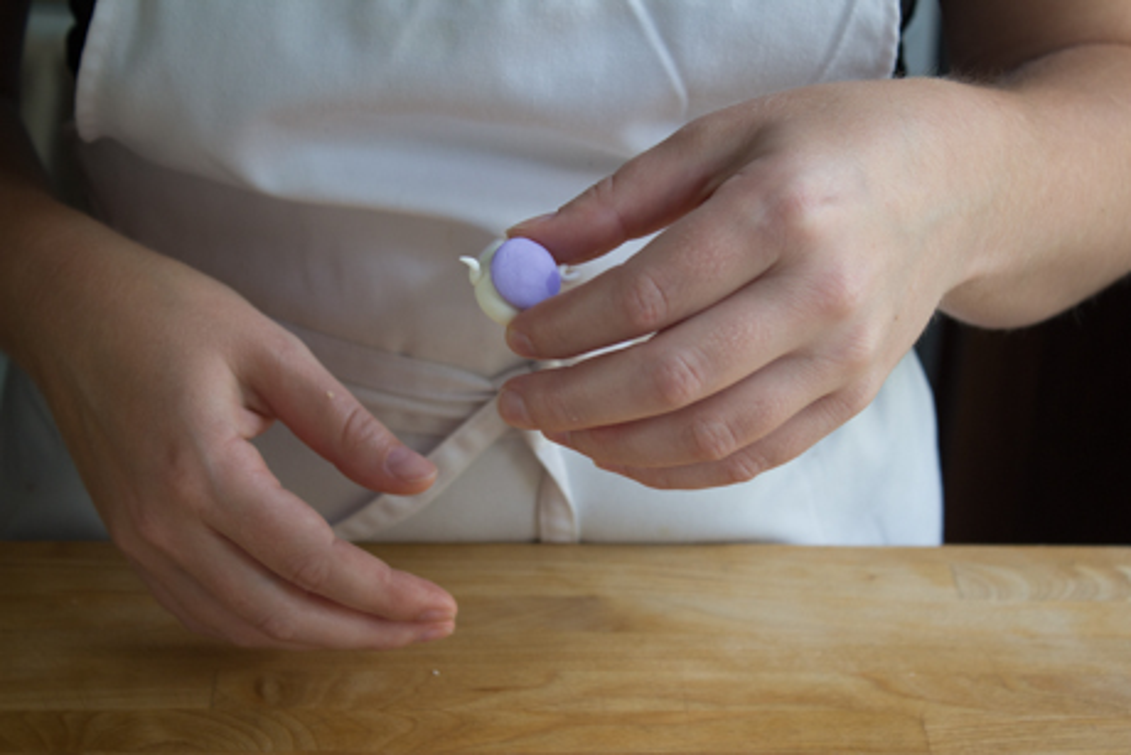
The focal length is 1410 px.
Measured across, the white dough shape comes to 22 millimeters.
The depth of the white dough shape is 366 millimeters.
